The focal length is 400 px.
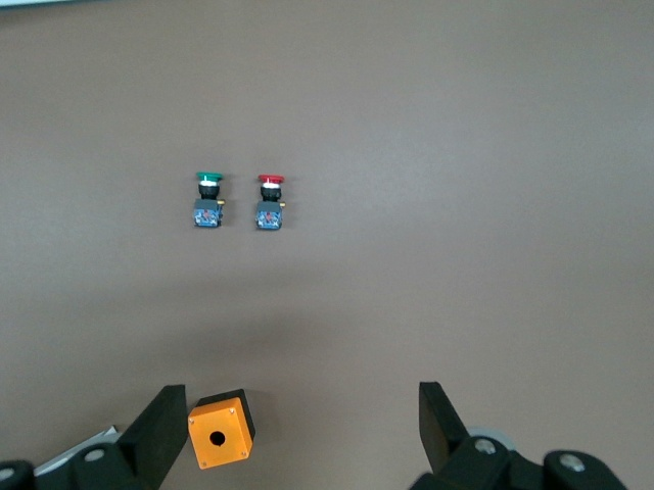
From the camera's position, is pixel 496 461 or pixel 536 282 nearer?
pixel 496 461

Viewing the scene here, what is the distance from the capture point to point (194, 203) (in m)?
0.56

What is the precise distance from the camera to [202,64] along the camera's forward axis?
0.58 metres

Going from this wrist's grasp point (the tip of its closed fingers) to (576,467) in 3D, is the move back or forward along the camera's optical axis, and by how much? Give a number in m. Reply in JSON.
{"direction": "back", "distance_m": 0.071}

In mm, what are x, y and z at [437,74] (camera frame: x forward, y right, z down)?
(582, 160, -256)

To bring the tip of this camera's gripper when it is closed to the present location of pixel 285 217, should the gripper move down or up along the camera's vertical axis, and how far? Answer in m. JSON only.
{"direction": "up", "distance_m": 0.103}

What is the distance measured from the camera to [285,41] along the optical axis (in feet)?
1.88

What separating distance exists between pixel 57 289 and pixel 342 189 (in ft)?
1.51

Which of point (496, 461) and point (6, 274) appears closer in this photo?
point (496, 461)

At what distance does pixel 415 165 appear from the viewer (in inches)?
23.36

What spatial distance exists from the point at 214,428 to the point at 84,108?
1.648 ft

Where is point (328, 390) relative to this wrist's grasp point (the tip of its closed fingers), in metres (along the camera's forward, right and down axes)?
(0.455, 0.009, 0.166)

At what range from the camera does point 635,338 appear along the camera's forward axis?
2.033ft

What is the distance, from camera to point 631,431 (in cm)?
63.1

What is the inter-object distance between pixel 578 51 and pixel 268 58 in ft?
1.51

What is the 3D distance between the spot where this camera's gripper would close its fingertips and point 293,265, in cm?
44.2

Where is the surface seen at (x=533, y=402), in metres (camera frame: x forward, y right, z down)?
(0.626, 0.326, 0.250)

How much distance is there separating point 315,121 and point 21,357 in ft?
1.89

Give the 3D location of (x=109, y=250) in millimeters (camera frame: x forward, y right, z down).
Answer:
(595, -333, 6)

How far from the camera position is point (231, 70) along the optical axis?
0.58 metres

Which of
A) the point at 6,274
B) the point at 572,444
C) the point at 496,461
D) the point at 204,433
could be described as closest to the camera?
the point at 496,461

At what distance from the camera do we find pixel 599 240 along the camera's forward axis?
60.6cm

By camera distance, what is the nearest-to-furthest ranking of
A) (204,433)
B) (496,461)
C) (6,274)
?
(496,461) → (204,433) → (6,274)

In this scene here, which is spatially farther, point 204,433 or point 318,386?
point 318,386

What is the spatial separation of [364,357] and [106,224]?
1.451 feet

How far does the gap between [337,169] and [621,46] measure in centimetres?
45.9

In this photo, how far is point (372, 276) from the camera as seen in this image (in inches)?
23.86
